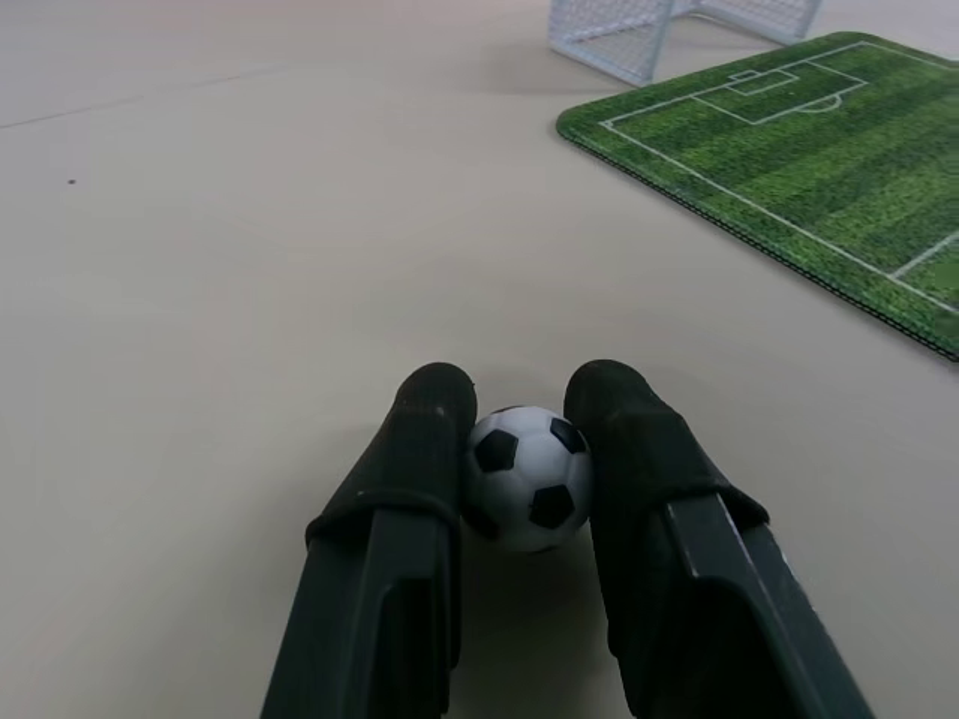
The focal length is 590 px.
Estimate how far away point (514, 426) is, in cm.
8.3
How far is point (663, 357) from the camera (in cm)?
12.7
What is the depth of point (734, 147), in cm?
20.0
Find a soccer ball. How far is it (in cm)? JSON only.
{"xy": [523, 475], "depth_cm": 7.8}
